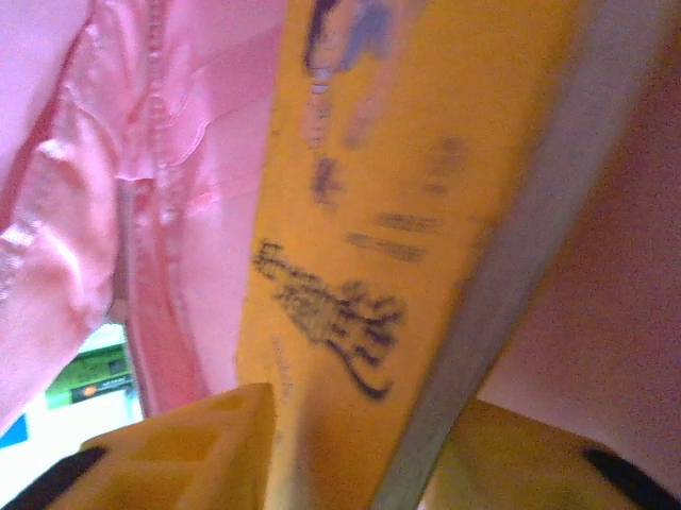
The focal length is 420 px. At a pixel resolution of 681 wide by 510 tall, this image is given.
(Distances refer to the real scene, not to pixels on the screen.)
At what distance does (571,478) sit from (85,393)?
0.568m

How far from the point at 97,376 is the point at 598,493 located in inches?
22.22

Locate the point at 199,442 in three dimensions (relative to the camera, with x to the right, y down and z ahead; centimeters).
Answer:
(-2.3, 3.2, 6.9)

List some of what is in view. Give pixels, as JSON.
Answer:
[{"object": "yellow book", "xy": [362, 213]}]

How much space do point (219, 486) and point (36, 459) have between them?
2.686 feet

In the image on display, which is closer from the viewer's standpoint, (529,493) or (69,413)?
(529,493)

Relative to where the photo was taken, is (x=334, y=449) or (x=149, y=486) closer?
(x=149, y=486)

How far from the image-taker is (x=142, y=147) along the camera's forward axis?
23.1 cm

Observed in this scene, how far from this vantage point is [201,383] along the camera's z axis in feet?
0.764

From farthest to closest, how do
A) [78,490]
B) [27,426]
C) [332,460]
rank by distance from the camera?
[27,426] > [332,460] > [78,490]

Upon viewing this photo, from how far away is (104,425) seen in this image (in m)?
0.723

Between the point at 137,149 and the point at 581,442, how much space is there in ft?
0.792

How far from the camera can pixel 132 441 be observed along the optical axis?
2.57 inches

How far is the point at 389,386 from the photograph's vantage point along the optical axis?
0.070 m

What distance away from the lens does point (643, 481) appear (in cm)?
5.8

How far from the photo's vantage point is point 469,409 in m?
0.080

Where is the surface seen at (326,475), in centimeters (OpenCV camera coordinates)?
(-0.2, 4.4, 8.2)

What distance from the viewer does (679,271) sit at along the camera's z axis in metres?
0.079
